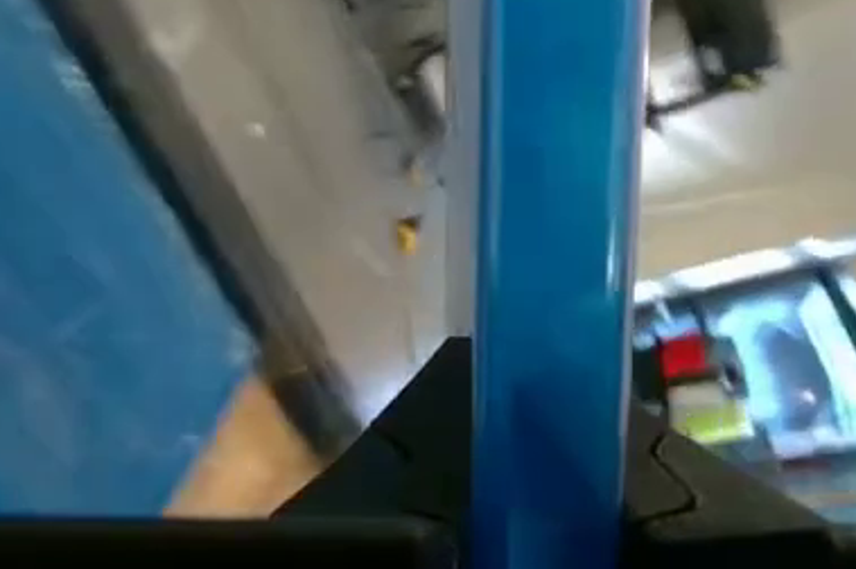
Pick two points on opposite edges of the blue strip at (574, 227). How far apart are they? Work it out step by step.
Physical size ≈ 1.2 cm
Edges: (478, 228), (632, 227)
Apparent size = √((632 - 478)² + (228 - 227)²) = 154 px
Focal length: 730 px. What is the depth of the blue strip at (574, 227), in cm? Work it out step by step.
Depth = focal length · physical size / apparent size = 730 · 1.2 / 154 = 5.7 cm
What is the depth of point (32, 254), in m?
0.231
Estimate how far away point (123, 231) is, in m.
0.268
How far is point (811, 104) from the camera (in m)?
3.662
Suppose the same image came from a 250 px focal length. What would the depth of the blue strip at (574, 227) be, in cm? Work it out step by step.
Depth = focal length · physical size / apparent size = 250 · 1.2 / 154 = 1.9 cm
